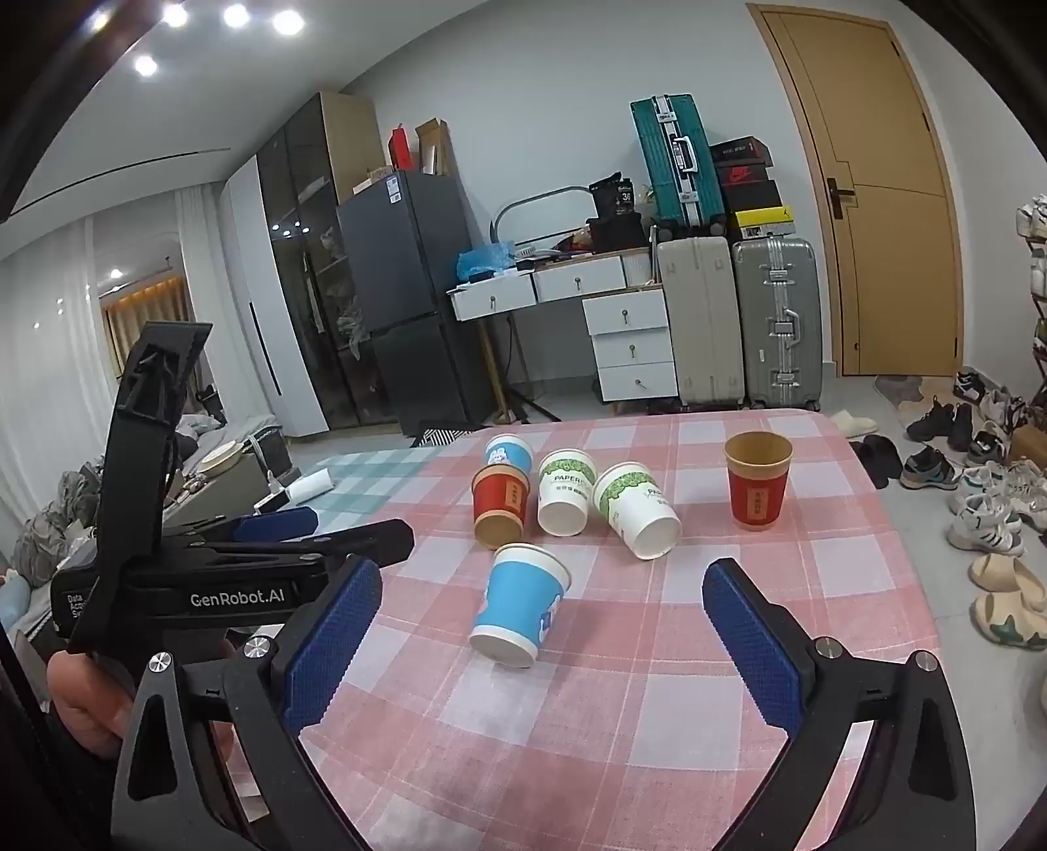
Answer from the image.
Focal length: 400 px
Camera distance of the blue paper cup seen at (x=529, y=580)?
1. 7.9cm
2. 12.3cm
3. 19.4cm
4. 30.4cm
4
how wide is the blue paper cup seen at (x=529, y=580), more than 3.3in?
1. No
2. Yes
1
